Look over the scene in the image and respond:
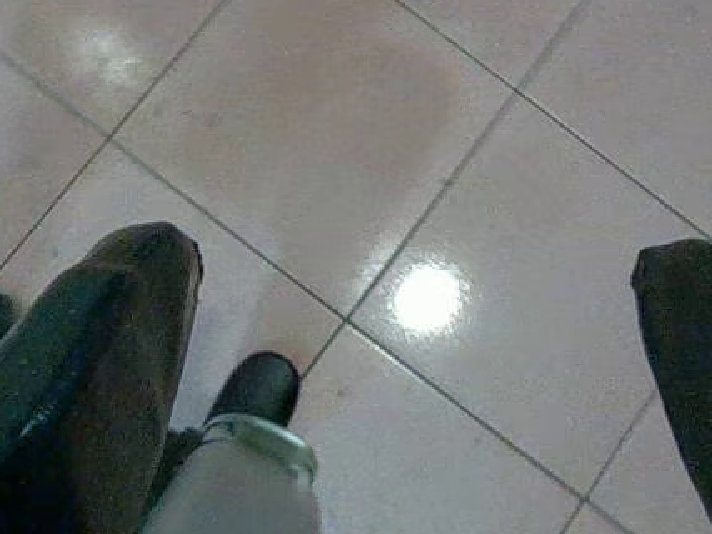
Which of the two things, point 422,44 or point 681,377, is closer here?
point 681,377

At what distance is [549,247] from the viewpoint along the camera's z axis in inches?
26.59

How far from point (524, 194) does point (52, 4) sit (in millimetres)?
500

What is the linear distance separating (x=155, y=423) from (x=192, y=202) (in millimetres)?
593

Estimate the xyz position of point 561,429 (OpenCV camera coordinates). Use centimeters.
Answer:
(19.7, 15.6, 66.2)

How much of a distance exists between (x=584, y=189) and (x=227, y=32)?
1.281ft

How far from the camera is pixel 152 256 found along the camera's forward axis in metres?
0.084

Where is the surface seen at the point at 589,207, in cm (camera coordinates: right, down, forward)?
(23.5, -6.0, 68.2)

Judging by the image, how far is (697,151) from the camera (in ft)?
2.290

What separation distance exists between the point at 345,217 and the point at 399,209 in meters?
0.053

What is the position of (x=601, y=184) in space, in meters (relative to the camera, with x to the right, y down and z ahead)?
(0.248, -0.084, 0.684)

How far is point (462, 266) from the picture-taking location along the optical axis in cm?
66.6

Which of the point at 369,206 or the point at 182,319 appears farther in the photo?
the point at 369,206

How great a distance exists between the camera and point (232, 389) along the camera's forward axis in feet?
2.074

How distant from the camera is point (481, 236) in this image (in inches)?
26.32

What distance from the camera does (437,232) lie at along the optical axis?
2.178 feet

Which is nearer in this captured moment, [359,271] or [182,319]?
[182,319]

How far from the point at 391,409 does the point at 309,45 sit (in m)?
0.365

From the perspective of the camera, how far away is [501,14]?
0.691 metres

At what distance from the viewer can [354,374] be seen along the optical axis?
64.7cm

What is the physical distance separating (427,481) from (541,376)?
149 millimetres
